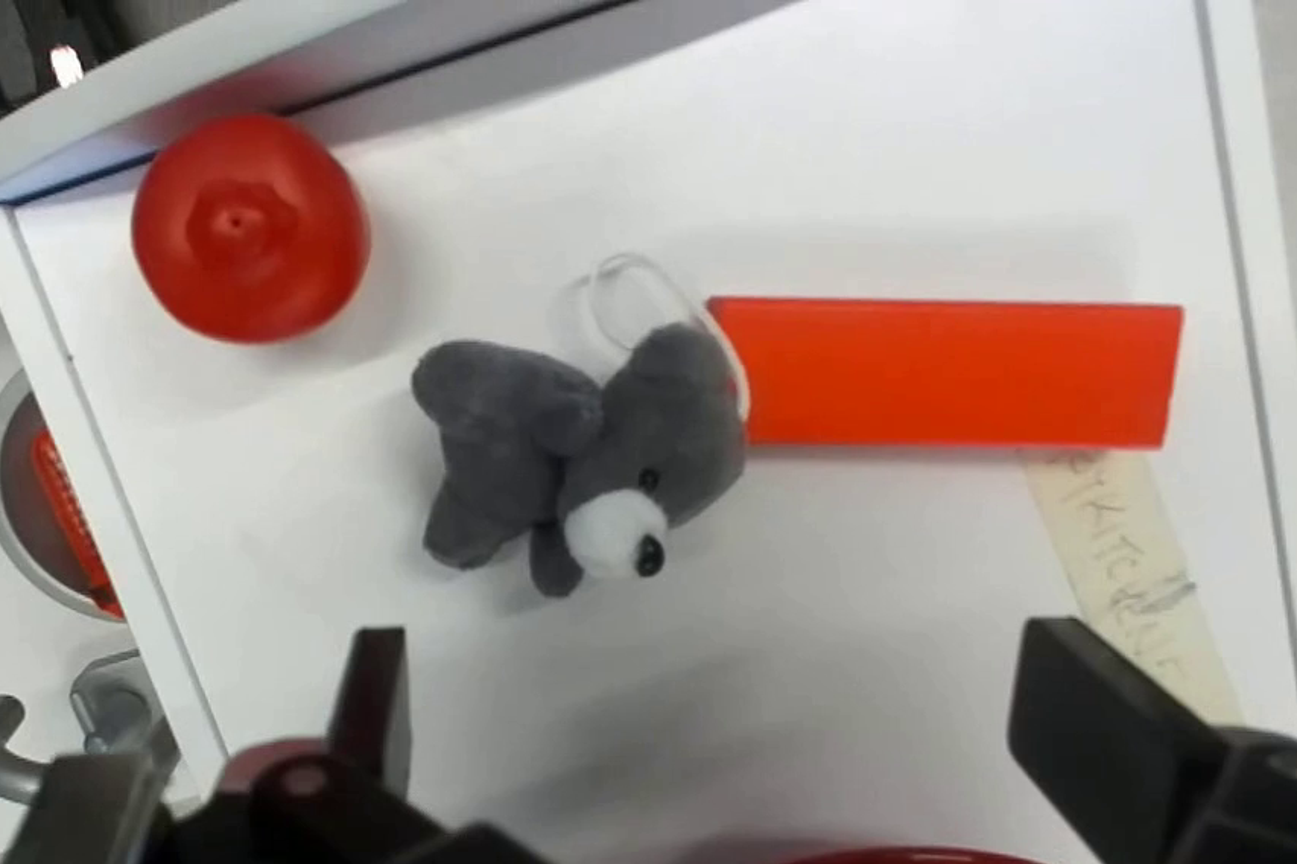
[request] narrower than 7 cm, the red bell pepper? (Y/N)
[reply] Y.
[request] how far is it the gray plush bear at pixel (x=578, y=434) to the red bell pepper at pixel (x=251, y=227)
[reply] 6.6 cm.
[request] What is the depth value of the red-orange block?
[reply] 22.4 cm.
